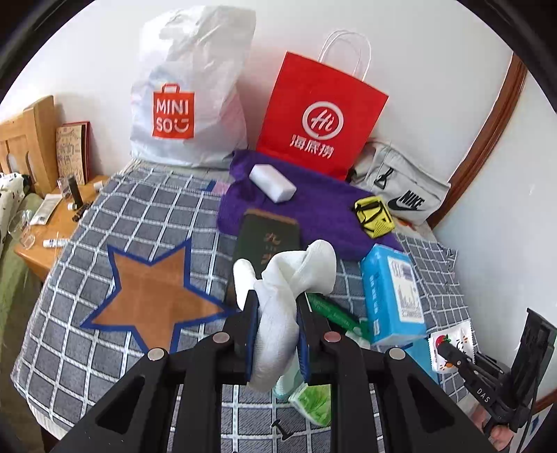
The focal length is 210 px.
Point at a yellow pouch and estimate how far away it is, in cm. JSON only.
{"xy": [374, 216], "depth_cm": 44.3}
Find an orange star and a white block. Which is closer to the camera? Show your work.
Orange star: pixel (153, 300), depth ≈ 22.4 cm
White block: pixel (272, 183), depth ≈ 37.8 cm
Depths: 22.4 < 37.8
Closer: orange star
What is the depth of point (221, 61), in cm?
23.3
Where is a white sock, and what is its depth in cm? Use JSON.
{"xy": [289, 279], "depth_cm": 12.2}
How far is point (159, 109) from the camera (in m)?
0.28
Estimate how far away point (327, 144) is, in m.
0.42
